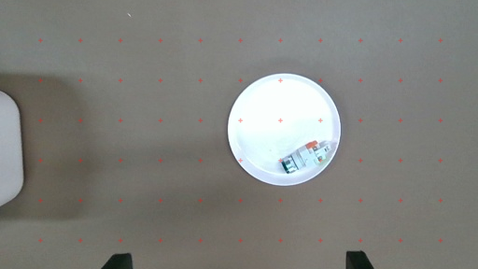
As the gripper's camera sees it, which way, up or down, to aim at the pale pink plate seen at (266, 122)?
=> up
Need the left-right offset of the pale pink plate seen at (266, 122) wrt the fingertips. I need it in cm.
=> right: 2.0 centimeters
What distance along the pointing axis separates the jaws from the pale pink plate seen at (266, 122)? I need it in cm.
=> approx. 44.8 centimeters
